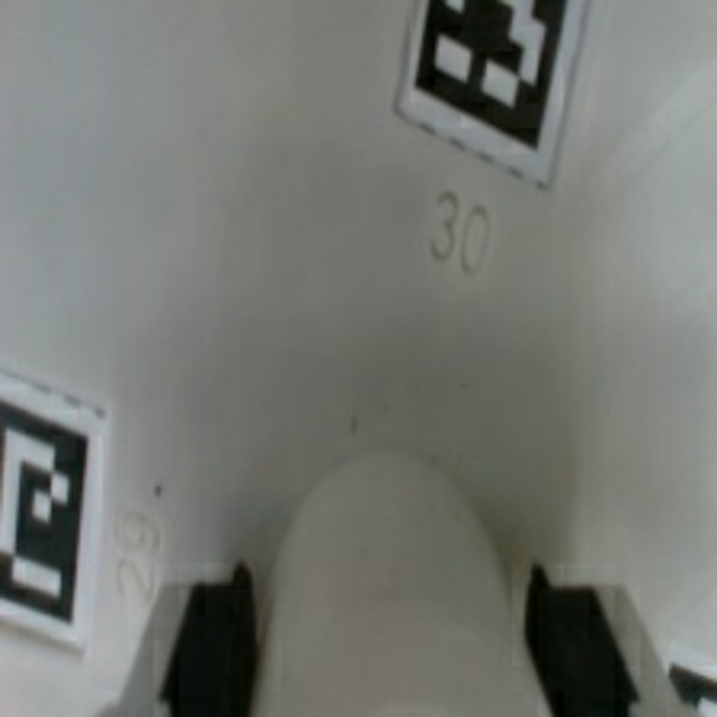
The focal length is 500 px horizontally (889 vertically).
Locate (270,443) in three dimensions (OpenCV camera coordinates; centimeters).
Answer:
(-1.7, 0.9, 9.1)

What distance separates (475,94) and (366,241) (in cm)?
2.3

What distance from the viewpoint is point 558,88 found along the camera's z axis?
85mm

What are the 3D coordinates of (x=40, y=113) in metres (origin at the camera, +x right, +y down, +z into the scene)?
(-0.052, -0.022, 0.081)

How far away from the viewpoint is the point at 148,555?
0.304 feet

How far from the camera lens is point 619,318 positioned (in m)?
0.091

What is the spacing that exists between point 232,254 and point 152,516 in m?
0.031

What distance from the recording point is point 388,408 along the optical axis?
0.091m

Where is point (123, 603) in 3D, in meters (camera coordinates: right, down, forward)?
(-0.044, 0.026, 0.094)

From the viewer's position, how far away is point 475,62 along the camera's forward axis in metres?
0.084

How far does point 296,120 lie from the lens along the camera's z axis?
8.4 centimetres

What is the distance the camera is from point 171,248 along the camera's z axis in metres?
0.085

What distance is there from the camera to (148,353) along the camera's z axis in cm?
8.8

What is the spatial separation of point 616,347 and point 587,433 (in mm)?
10

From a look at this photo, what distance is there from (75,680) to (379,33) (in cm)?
8.6

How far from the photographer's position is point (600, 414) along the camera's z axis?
93mm

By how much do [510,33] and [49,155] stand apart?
0.250ft
